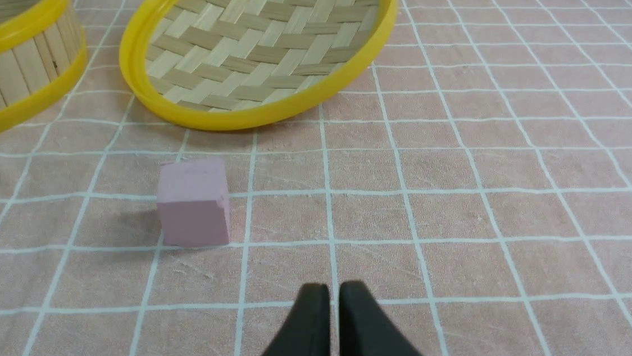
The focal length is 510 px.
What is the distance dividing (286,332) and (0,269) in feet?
0.789

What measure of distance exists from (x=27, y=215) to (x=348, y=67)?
0.215 metres

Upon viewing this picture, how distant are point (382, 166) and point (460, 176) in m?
0.049

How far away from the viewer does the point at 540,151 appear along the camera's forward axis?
1.130 feet

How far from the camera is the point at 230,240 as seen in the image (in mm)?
283

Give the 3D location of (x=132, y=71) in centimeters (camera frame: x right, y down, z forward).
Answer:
(-14.2, -8.2, 39.5)

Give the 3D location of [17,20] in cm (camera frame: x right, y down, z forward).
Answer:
(-20.0, -10.6, 34.5)

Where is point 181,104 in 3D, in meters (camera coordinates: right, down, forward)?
(-0.098, -0.054, 0.374)

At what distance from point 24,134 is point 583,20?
496mm

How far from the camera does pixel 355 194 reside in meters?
0.311

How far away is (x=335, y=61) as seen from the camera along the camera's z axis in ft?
1.192

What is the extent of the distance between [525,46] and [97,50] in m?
0.376

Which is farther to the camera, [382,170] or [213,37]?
[213,37]

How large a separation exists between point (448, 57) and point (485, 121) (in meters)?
0.096

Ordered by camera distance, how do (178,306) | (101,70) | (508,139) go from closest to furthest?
(178,306)
(508,139)
(101,70)

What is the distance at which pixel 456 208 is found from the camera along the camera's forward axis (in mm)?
303

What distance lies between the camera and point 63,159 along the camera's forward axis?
0.334 meters

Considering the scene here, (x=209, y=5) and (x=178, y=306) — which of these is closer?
(x=178, y=306)

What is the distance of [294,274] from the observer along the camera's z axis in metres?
0.265

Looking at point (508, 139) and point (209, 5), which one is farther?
point (209, 5)

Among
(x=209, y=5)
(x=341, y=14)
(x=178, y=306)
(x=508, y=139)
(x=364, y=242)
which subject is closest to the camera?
(x=178, y=306)

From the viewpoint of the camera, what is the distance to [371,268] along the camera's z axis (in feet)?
0.881

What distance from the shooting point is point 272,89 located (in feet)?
1.206
